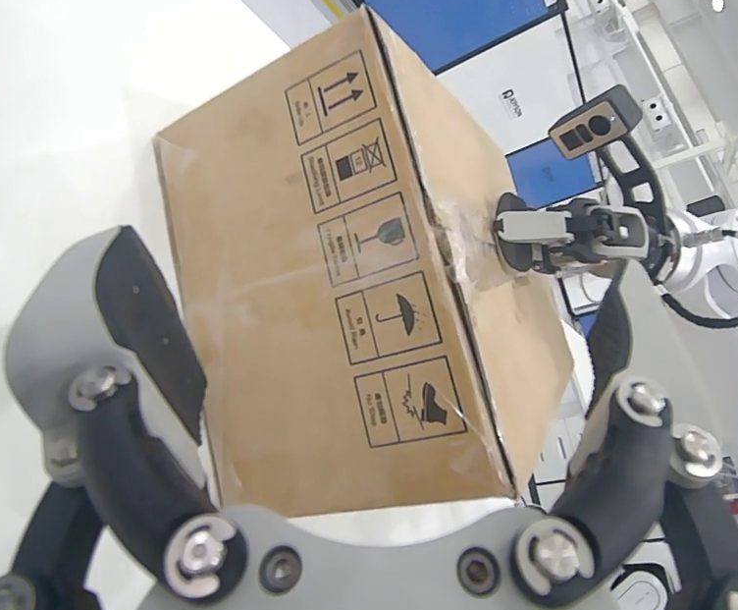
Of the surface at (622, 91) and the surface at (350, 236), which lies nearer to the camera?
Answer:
surface at (350, 236)
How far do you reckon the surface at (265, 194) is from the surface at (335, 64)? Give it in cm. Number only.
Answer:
8
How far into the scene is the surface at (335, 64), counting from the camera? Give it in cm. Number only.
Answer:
24
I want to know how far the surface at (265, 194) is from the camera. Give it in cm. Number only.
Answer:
25
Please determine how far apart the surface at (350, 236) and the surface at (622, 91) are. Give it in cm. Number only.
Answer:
26
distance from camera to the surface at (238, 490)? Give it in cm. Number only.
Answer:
26
